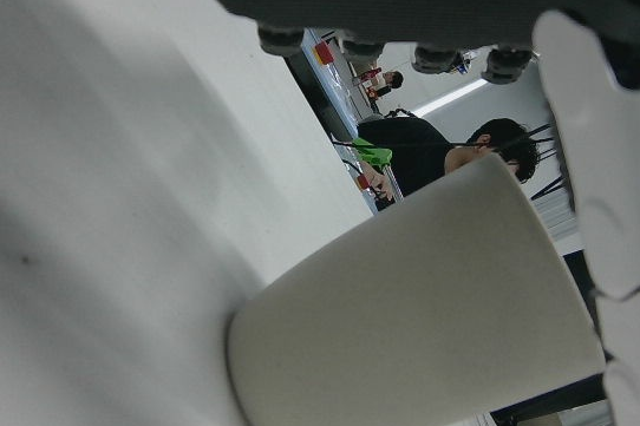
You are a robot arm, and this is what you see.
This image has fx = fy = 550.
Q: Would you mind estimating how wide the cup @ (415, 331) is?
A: Roughly 6.5 cm.
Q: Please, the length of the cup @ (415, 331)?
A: It's about 10.6 cm long.
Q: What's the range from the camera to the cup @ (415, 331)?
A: About 15.1 cm.
